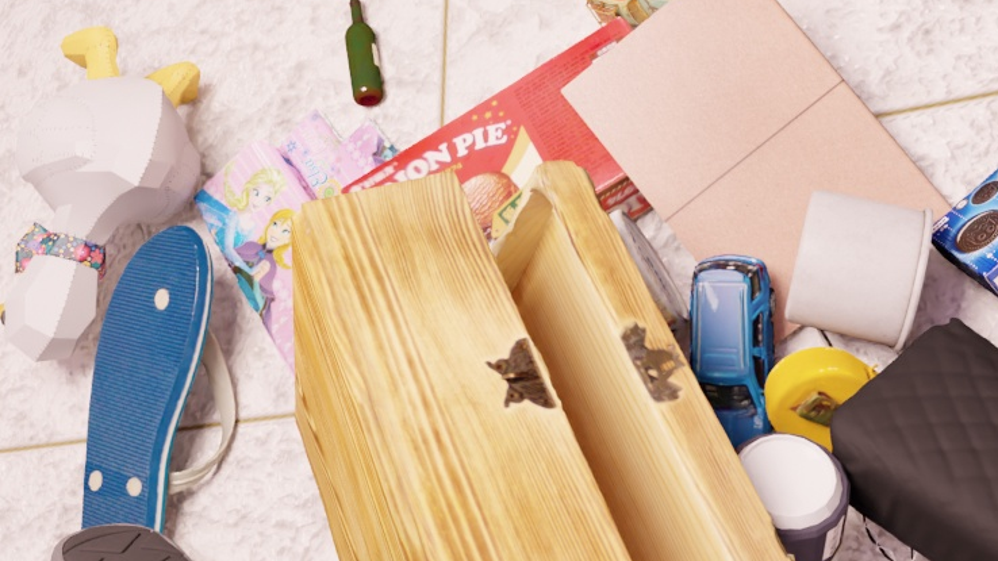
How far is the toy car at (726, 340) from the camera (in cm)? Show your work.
Opposite edges: (736, 255), (736, 450)
Physical size ~ 11.8 cm
Apparent size = 450 - 255 = 195 px
Focal length ~ 1240 px
Depth = focal length * physical size / apparent size = 1240 * 11.8 / 195 = 75.0 cm
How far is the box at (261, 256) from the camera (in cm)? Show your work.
Opposite edges: (373, 123), (269, 336)
Physical size ~ 18.0 cm
Apparent size = sqrt((373 - 269)**2 + (336 - 123)**2) = 237 px
Depth = focal length * physical size / apparent size = 1240 * 18.0 / 237 = 94.2 cm
